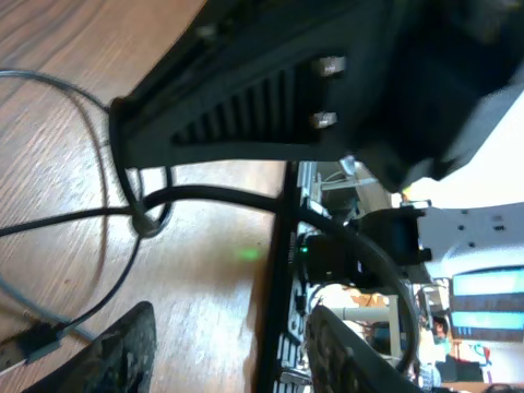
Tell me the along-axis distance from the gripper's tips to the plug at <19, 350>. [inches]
1.8 in

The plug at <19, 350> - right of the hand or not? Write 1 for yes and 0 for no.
0

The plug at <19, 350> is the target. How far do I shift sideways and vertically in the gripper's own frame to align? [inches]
left by 4.1 in / down by 2.6 in

